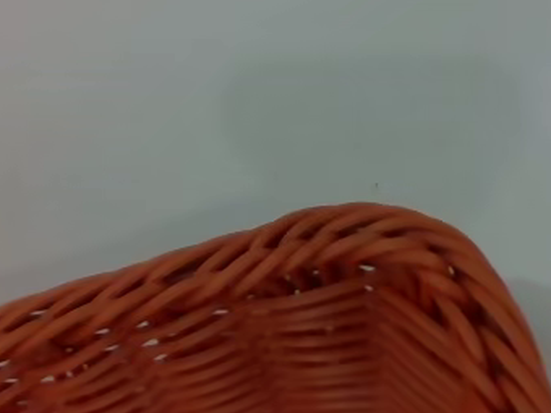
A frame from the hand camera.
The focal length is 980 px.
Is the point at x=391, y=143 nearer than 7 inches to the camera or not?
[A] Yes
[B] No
B
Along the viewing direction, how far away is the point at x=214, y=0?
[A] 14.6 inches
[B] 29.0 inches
A
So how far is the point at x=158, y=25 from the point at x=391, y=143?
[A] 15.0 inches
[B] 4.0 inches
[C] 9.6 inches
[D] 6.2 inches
B
